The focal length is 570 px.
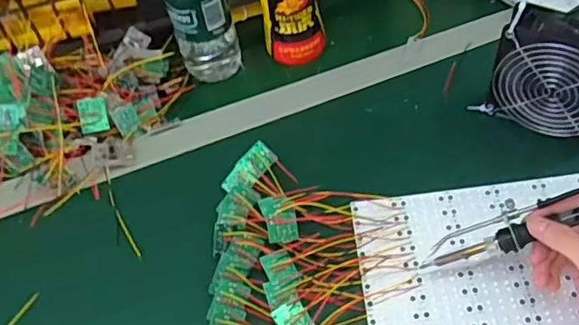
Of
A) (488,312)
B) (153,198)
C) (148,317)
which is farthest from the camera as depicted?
(153,198)

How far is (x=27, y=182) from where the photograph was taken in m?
0.59

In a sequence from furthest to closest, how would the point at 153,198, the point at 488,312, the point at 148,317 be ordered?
1. the point at 153,198
2. the point at 148,317
3. the point at 488,312

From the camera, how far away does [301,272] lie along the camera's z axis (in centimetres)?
49.8

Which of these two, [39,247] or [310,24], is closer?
[39,247]

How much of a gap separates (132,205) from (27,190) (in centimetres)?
10.4

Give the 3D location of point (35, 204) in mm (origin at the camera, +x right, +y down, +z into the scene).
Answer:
(-240, 41, 581)

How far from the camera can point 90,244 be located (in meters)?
0.56

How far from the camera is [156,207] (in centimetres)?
57.6

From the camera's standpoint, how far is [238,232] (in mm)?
516

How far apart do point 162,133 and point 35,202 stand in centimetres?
13.6

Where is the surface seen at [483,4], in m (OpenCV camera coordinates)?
(0.256, -0.206, 0.724)

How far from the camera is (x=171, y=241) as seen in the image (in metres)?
0.56

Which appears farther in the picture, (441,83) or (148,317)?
(441,83)

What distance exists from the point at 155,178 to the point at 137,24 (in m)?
0.21

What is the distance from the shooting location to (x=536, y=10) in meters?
0.50

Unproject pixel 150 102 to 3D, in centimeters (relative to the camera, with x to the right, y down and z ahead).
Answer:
(-14.8, -6.4, 64.9)

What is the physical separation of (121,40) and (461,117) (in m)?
0.39

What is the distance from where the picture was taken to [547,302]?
1.500 feet

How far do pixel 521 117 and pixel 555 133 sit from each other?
3.7 centimetres

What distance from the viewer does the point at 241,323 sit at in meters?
0.47

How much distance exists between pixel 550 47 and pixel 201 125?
364 millimetres

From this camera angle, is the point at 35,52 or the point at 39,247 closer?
the point at 39,247
